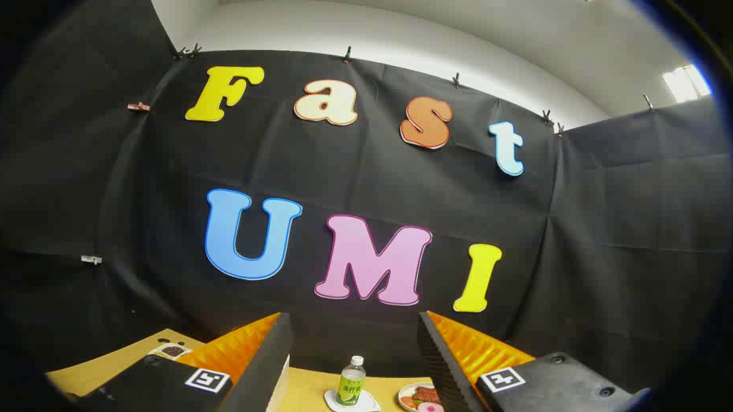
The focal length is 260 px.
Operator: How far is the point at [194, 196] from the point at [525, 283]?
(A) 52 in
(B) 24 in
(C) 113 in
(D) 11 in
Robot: (A)
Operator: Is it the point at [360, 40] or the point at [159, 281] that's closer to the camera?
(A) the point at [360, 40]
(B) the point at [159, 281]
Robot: (B)
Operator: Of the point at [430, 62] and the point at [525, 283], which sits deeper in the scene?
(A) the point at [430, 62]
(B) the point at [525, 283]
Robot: (A)
